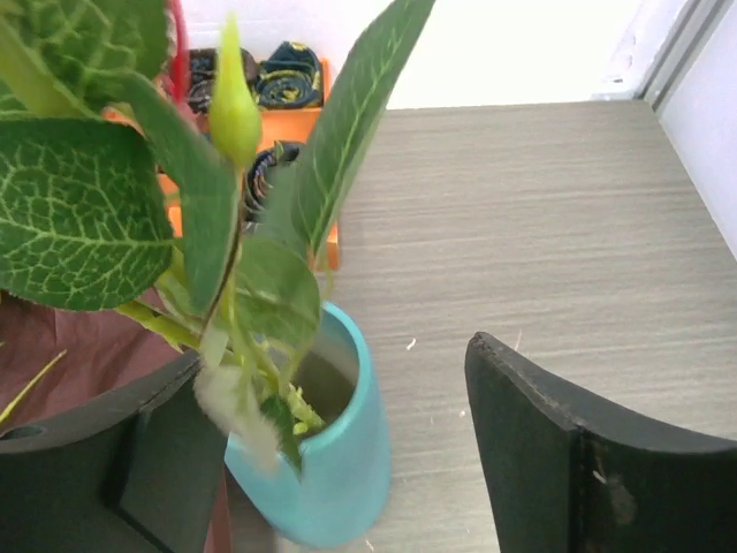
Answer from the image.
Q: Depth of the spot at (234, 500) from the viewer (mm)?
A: 364 millimeters
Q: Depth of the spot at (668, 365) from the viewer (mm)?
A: 428 millimeters
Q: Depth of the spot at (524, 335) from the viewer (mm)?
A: 441 millimeters
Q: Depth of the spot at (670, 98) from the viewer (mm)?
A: 602 millimeters
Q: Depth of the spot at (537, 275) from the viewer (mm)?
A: 474 millimeters
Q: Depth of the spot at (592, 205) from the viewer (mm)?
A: 522 millimeters
